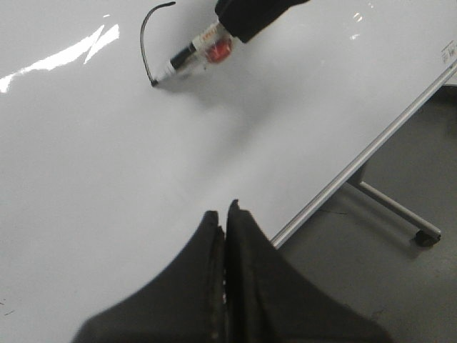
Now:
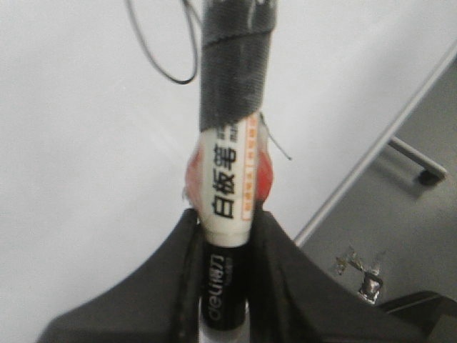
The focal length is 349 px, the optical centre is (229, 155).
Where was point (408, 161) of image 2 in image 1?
[404, 222]
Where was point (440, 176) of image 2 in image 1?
[436, 238]
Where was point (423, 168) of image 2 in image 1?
[418, 228]
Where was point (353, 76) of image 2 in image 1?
[312, 113]
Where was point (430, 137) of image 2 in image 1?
[424, 200]
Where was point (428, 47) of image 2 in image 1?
[381, 97]
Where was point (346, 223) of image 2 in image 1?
[343, 280]
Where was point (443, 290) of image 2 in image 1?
out of view
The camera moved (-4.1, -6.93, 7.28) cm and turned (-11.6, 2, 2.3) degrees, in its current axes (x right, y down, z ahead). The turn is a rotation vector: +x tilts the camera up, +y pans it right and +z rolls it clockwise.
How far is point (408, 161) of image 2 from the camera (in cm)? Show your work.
Same point in image 1: (404, 222)
Lens distortion: small
With the camera's turn undone = (404, 222) rotated by (11.6, -2, -2.3) degrees = (387, 143)
Disparity in x = 387 - 408 = -21 px
Pixels from centre = 387 - 229 = 158 px
Depth = (focal length × move right - pixels from centre × move ahead) / disparity = (349 × (-4.1) - 158 × 7.28) / (-21) = (-1430.9 - 1150.24) / (-21) = -2581.14 / (-21) = 122.9 cm
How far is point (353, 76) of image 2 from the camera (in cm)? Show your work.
Same point in image 1: (312, 113)
Lens distortion: small
With the camera's turn undone = (312, 113) rotated by (11.6, -2, -2.3) degrees = (300, 36)
Disparity in x = 300 - 353 = -53 px
Pixels from centre = 300 - 229 = 71 px
Depth = (focal length × move right - pixels from centre × move ahead) / disparity = (349 × (-4.1) - 71 × 7.28) / (-53) = (-1430.9 - 516.88) / (-53) = -1947.78 / (-53) = 36.8 cm
